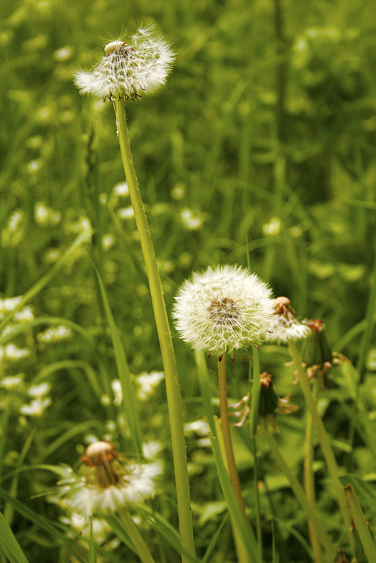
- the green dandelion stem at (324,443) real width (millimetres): 4
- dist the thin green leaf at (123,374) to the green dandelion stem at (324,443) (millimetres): 92
